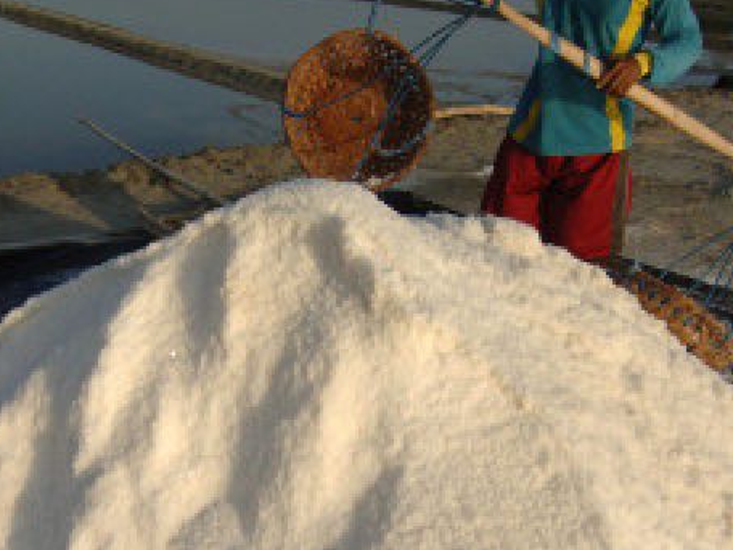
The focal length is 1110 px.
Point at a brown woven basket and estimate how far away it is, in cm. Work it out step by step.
Location: (357, 108)
Endpoints: (351, 29), (360, 182)
Size in pixels = sqrt((360 - 351)^2 + (182 - 29)^2) = 153 px
Actual size: about 49.9 cm
Distance = focal length * actual size / size in pixels = 1110 * 49.9 / 153 = 362.0 cm
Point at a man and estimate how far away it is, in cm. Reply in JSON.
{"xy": [606, 24], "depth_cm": 305.8}
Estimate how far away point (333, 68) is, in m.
3.63
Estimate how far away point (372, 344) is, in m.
2.23
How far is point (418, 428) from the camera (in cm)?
218.9
